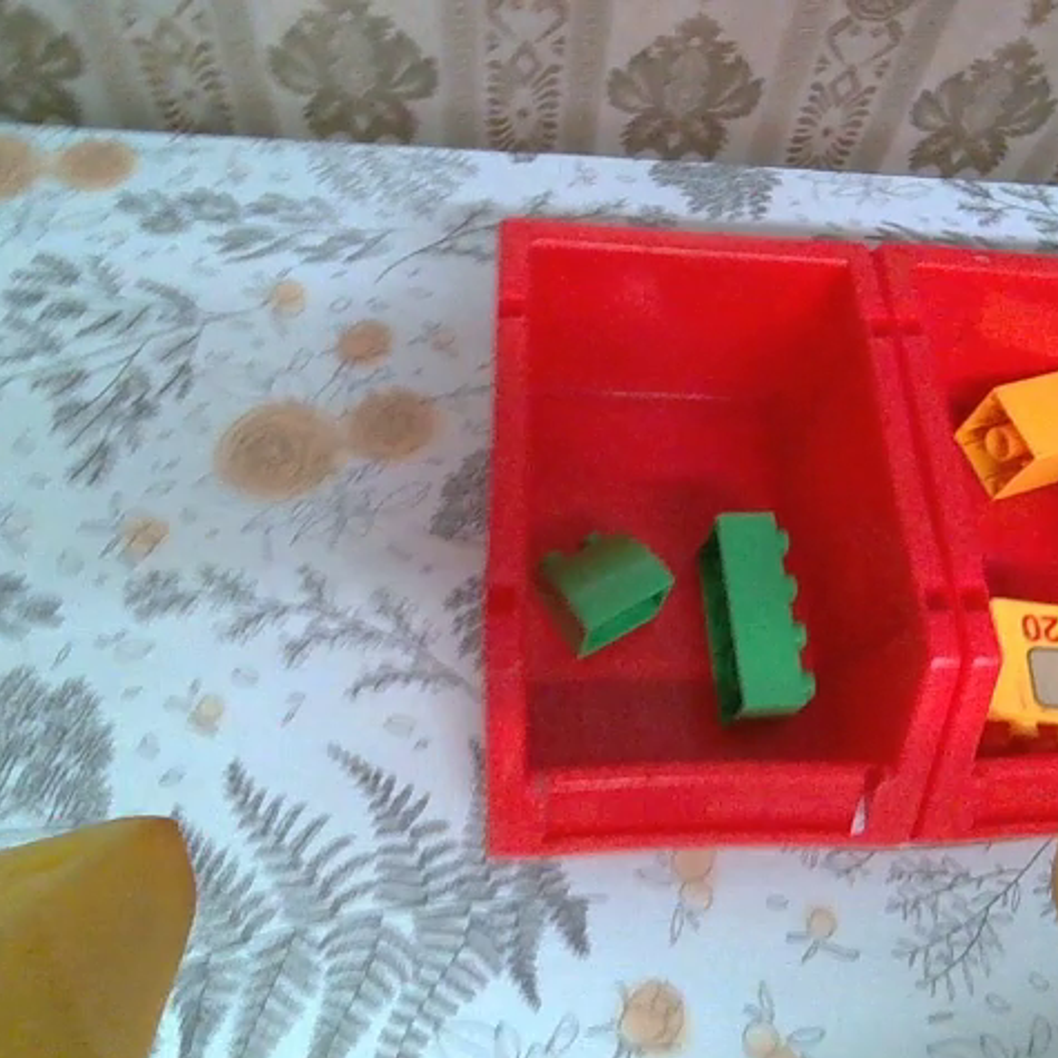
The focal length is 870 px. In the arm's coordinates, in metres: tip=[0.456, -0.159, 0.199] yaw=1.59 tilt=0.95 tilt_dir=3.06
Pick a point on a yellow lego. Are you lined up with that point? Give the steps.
Yellow lego: at (1039, 428)
Going straight down, the gripper lands at: (533, 941)
Offset right in the image ≈ 0.175 m
Offset up in the image ≈ 0.165 m
Image right, in the arm's axes = (cos(yaw), sin(yaw)) = (cos(1.59), sin(1.59)) = (-0.019, 1.000)
Image up, in the arm's axes = (-sin(yaw), cos(yaw)) = (-1.000, -0.019)
Move = offset right × image right + offset up × image up = 0.175 × (-0.019, 1.000) + 0.165 × (-1.000, -0.019) = (-0.168, 0.172) m
Goal = tip + move = (0.456, -0.159) + (-0.168, 0.172) = (0.288, 0.013) m
Length of the move = √((-0.168)² + 0.172²) = 0.240 m
Lined up (within 0.02 m)? 0.240 ≥ 0.02, so no
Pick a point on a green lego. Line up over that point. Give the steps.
Green lego: at (747, 591)
Going straight down, the gripper lands at: (533, 941)
Offset right in the image ≈ 0.062 m
Offset up in the image ≈ 0.097 m
Image right, in the arm's axes = (cos(yaw), sin(yaw)) = (cos(1.59), sin(1.59)) = (-0.019, 1.000)
Image up, in the arm's axes = (-sin(yaw), cos(yaw)) = (-1.000, -0.019)
Move = offset right × image right + offset up × image up = 0.062 × (-0.019, 1.000) + 0.097 × (-1.000, -0.019) = (-0.098, 0.060) m
Goal = tip + move = (0.456, -0.159) + (-0.098, 0.060) = (0.358, -0.099) m
Length of the move = √((-0.098)² + 0.060²) = 0.115 m
Lined up already (within 0.02 m)? 0.115 ≥ 0.02, so no
